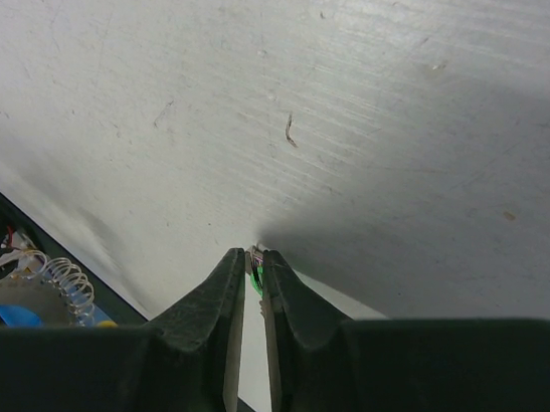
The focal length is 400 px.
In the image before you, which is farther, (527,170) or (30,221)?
(30,221)

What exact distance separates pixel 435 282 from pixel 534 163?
0.045 m

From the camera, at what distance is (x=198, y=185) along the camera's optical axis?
0.157m

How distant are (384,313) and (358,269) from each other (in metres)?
0.019

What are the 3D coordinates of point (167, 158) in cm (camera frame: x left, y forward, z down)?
(4.4, 16.0, -1.9)

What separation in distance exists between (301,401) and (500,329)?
34 mm

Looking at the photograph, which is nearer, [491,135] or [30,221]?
[491,135]

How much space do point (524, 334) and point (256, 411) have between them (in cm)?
35.6

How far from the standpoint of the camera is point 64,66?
0.168 m

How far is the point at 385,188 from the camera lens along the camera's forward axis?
9.9 centimetres

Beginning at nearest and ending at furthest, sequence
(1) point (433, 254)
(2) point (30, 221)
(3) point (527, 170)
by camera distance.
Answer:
(3) point (527, 170)
(1) point (433, 254)
(2) point (30, 221)

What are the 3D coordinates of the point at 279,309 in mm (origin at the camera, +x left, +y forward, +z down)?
(-1, 88, 23)

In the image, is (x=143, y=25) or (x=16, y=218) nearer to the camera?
(x=143, y=25)

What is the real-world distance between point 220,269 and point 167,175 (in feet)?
0.226

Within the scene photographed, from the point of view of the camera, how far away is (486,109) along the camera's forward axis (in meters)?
0.073

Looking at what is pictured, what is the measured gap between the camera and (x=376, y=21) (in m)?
0.075

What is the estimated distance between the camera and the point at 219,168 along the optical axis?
14.0 cm

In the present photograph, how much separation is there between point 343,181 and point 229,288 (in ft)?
0.135

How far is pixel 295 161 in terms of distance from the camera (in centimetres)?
11.4

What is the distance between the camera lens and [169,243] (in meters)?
0.220

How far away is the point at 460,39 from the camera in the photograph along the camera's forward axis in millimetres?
68

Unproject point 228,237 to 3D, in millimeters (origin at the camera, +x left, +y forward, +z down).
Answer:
(20, 169, 14)

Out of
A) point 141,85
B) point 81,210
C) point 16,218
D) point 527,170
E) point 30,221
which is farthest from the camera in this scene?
point 16,218
